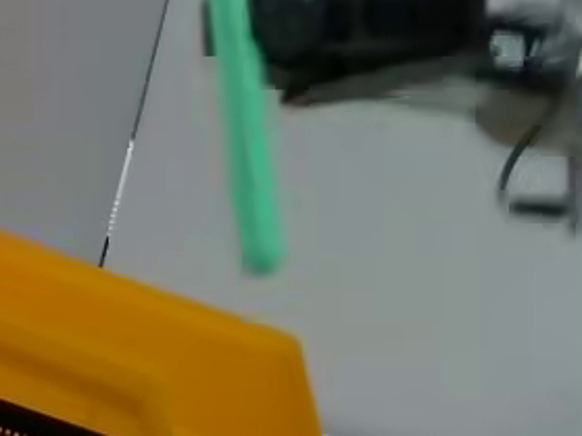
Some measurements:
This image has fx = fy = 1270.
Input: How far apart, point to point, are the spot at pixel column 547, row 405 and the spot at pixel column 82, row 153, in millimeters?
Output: 363 millimeters
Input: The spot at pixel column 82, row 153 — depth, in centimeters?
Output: 88.3 centimeters
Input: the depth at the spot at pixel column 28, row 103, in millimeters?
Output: 795 millimeters
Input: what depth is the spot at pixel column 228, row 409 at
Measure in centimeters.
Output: 59.0 centimeters
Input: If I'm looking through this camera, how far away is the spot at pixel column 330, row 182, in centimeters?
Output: 90.4 centimeters
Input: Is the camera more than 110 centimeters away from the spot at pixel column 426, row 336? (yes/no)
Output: no
